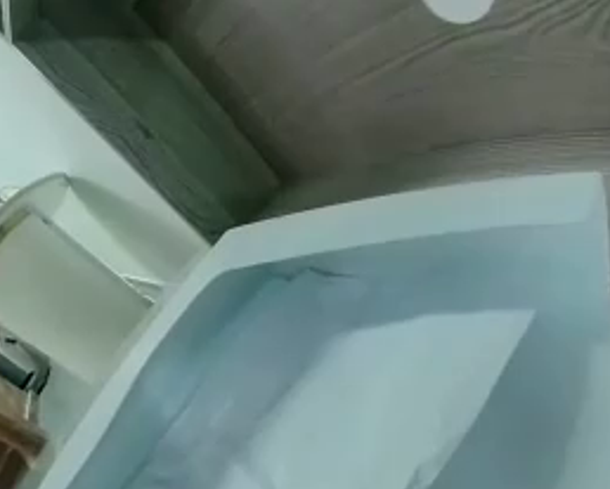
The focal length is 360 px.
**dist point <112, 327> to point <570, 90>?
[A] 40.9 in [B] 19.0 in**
A

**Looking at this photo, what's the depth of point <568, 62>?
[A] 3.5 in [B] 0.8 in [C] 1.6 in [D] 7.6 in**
D

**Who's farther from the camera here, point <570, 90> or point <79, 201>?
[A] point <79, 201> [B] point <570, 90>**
A

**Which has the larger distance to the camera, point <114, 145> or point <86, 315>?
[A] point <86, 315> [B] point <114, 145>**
A

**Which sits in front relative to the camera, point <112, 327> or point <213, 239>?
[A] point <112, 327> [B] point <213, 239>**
B

